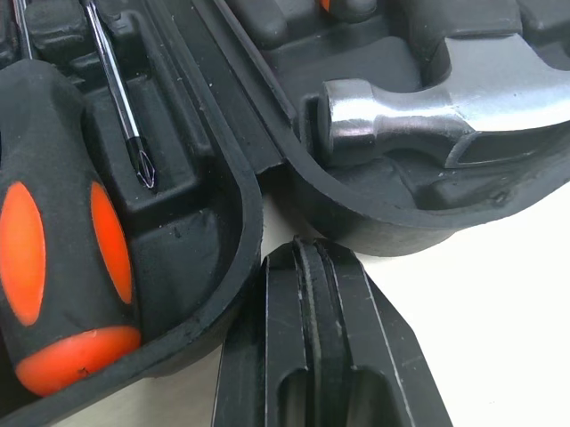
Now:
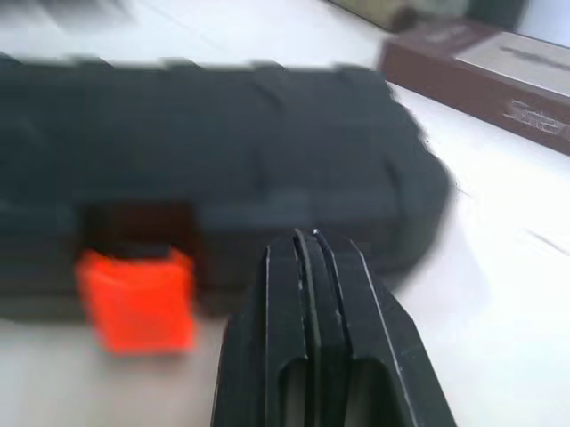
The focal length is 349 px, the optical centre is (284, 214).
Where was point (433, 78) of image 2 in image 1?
out of view
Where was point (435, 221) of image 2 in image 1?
moved
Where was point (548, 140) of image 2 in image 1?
out of view
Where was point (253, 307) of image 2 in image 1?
on the gripper
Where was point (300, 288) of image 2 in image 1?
on the gripper
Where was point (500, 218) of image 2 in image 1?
out of view
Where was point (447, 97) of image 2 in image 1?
out of view
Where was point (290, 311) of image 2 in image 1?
on the gripper
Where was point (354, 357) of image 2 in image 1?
on the gripper
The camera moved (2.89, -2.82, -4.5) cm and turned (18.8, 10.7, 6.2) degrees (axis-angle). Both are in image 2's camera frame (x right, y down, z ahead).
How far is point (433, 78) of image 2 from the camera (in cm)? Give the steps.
Same point in image 1: out of view, so can't triangulate
Depth by eye ≈ 32.4 cm
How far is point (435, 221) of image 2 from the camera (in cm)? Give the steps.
Same point in image 1: it moved, so can't triangulate
Depth by eye ≈ 13.0 cm
